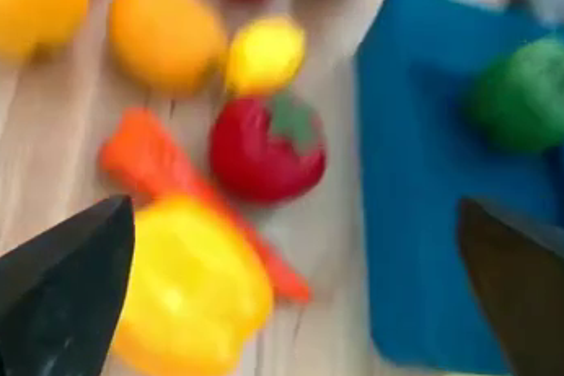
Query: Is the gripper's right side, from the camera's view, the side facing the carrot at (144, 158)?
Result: no
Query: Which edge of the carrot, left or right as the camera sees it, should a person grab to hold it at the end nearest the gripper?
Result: right
